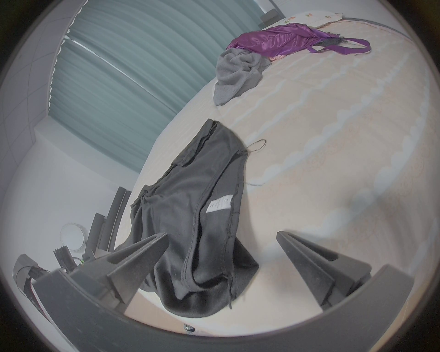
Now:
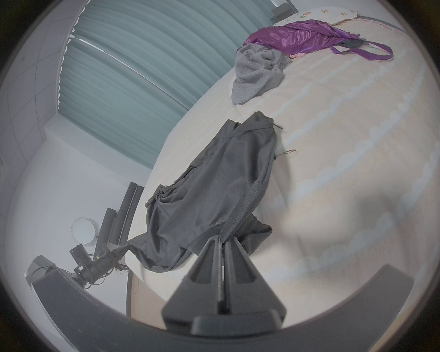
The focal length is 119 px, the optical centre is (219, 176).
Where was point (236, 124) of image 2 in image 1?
[214, 123]
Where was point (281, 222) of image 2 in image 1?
[250, 206]
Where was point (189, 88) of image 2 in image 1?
[178, 92]
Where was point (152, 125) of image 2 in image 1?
[141, 128]
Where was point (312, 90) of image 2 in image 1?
[284, 86]
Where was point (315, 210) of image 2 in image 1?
[282, 192]
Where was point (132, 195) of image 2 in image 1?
[120, 200]
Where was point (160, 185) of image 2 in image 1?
[145, 186]
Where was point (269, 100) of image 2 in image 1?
[246, 98]
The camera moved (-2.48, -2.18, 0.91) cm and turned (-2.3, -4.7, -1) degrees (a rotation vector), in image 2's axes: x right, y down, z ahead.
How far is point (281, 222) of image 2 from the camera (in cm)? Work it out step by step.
Match in image 1: (250, 206)
Lens distortion: too large to triangulate
Estimated depth ≈ 12.0 cm
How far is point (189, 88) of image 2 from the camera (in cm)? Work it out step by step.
Match in image 1: (178, 92)
Lens distortion: too large to triangulate
Estimated depth ≈ 123.9 cm
